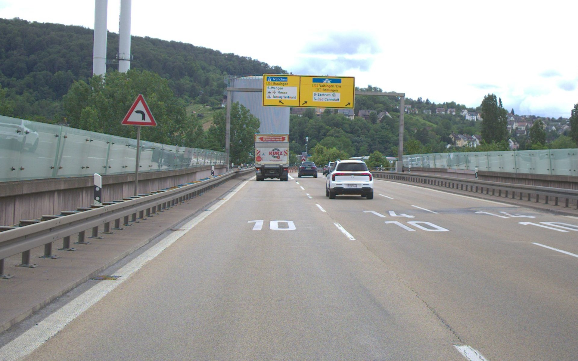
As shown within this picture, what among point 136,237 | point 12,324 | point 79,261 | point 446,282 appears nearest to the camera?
point 12,324

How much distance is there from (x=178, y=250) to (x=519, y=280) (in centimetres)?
641

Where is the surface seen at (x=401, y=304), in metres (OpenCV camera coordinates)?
(1.26, 1.40, 11.35)

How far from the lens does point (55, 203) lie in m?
19.1

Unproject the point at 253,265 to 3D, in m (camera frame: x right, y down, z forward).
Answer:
(-0.50, 1.33, 15.56)

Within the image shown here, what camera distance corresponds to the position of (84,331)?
936 centimetres

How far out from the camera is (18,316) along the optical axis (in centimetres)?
978

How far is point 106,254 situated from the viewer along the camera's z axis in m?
16.2

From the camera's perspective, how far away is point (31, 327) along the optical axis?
960 cm

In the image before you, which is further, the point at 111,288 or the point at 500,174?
the point at 500,174

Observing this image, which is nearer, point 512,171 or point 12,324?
point 12,324

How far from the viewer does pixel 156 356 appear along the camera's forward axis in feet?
27.0

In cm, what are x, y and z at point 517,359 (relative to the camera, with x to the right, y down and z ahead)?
(183, 144, 821)

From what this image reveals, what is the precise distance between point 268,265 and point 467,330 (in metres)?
6.25

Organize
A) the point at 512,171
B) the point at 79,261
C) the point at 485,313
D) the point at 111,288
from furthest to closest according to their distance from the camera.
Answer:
the point at 512,171, the point at 79,261, the point at 111,288, the point at 485,313

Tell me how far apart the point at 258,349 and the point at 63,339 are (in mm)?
1755

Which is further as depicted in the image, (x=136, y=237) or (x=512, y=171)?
(x=512, y=171)

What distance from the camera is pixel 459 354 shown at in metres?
8.45

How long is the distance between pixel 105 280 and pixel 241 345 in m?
5.00

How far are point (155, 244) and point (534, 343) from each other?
37.5ft

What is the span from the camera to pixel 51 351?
8.40 meters

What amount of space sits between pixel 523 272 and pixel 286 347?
7.09 metres

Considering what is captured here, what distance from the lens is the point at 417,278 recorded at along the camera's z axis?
1391 centimetres
